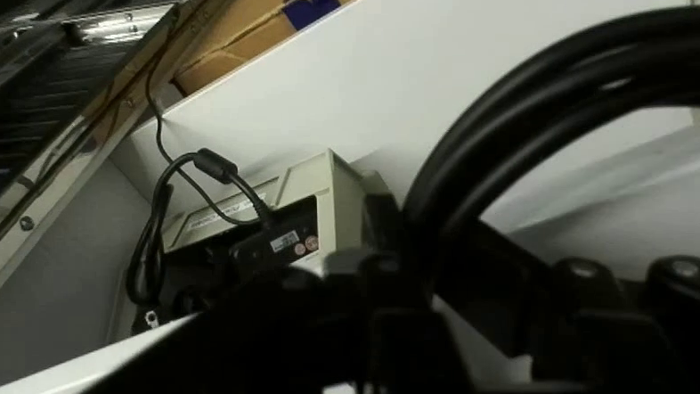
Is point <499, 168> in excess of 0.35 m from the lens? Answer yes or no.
no
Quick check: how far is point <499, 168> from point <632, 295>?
The distance is about 0.038 m.
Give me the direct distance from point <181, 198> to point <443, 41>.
Estimated: 0.239 m.
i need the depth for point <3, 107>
It's roughly 0.607 m from the lens.
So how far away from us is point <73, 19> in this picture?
0.739 m from the camera.
